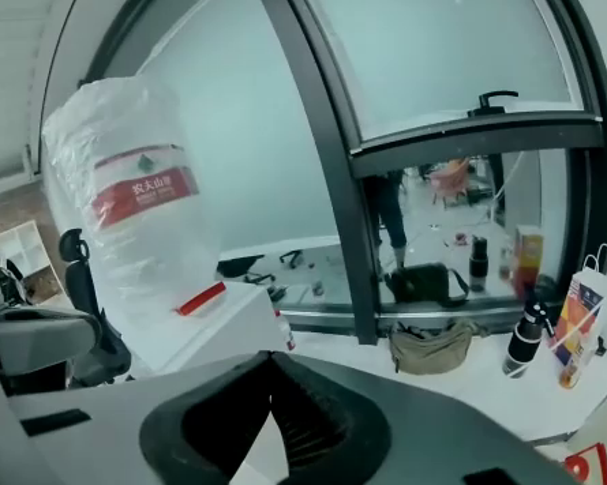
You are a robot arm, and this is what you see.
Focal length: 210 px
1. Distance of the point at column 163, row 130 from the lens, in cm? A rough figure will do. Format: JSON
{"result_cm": 28}
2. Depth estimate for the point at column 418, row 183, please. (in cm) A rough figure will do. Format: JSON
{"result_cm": 71}
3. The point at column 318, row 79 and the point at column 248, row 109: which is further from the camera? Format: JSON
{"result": "point at column 248, row 109"}
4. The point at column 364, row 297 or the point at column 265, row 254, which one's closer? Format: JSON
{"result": "point at column 364, row 297"}
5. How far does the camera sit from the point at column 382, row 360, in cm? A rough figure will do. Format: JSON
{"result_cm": 69}
